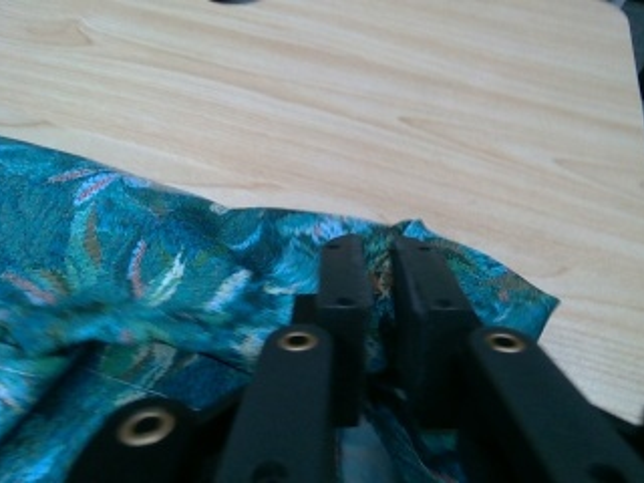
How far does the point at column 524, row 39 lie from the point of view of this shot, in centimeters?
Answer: 25.7 cm
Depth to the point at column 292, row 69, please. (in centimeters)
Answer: 23.2 cm
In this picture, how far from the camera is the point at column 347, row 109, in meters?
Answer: 0.215 m
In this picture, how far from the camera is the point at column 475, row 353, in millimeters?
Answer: 67 mm
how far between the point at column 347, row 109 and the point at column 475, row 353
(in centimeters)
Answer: 17.0 cm
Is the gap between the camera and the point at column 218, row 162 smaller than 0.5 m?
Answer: Yes
